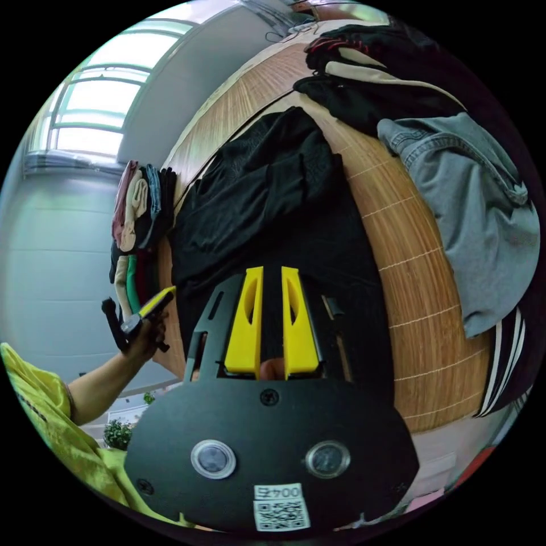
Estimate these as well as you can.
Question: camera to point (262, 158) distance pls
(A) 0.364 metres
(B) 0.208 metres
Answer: (B)

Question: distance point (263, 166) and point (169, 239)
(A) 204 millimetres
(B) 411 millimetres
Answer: (B)

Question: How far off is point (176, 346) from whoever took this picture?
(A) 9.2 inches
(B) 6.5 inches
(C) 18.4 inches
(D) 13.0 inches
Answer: (C)

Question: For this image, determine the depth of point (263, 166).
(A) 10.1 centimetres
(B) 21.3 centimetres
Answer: (B)

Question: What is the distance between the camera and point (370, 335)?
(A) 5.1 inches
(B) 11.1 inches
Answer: (A)

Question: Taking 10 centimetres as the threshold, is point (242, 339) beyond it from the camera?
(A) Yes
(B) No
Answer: (B)

